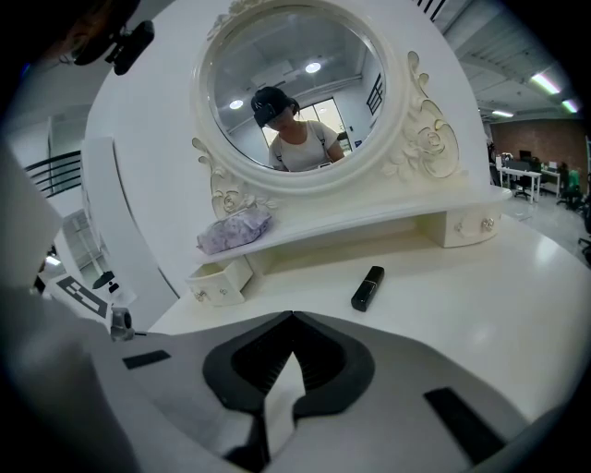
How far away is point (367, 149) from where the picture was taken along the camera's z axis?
0.229 m

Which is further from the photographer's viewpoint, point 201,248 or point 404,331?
point 201,248

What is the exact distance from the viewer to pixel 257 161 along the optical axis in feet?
1.048

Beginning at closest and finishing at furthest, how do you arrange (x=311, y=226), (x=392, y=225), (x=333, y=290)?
(x=333, y=290), (x=311, y=226), (x=392, y=225)

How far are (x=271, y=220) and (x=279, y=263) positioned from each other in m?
0.112

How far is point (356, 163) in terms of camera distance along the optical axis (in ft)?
0.806

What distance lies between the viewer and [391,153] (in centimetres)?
22.5

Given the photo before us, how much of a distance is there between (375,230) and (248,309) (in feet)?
1.043

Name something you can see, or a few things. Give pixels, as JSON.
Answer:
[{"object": "oval mirror", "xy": [290, 93]}]

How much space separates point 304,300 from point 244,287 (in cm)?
16.0

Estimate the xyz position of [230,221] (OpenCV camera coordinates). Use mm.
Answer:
(-129, -43, 263)

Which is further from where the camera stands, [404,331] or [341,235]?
[341,235]

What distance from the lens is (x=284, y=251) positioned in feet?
1.234

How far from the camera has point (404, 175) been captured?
0.236 meters

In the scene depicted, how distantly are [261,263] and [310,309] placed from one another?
17.6 centimetres

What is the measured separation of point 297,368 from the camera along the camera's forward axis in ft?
0.395

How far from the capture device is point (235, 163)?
299 millimetres

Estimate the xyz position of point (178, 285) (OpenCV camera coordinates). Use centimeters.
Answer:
(-78.3, 28.2, 75.9)
